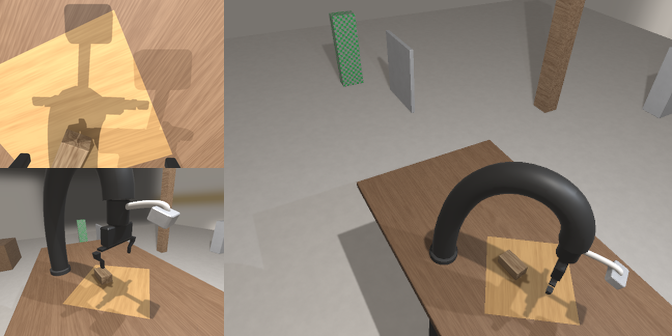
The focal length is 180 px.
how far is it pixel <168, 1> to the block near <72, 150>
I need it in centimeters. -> 25.1
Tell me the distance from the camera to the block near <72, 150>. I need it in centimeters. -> 28.2
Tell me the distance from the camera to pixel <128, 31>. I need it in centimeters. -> 23.9
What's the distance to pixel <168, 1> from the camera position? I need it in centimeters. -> 22.3
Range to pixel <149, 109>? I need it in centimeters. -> 28.7
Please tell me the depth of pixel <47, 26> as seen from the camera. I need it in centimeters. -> 23.9
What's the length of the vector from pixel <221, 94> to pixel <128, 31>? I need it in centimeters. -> 17.1
